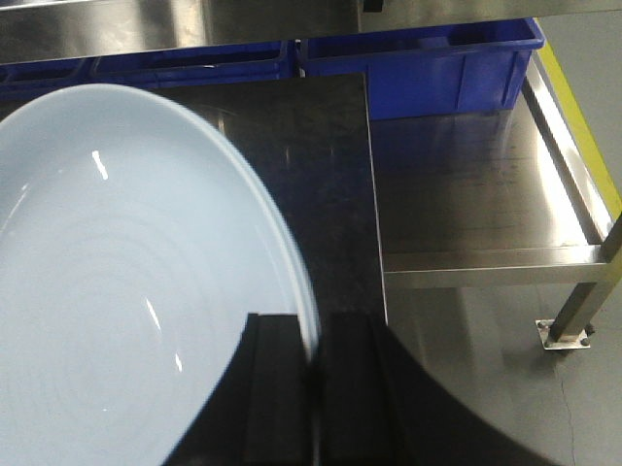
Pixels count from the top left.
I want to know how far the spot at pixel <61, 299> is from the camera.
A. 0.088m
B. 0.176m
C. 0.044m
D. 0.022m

B

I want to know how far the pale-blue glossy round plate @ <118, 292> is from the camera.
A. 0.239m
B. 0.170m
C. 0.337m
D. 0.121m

B

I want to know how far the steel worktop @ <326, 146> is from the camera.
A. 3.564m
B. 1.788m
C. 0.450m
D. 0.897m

C

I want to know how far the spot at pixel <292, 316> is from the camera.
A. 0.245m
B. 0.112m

B

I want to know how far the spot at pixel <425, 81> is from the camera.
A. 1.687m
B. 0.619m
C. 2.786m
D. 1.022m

D

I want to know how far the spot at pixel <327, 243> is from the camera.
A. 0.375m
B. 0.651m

A

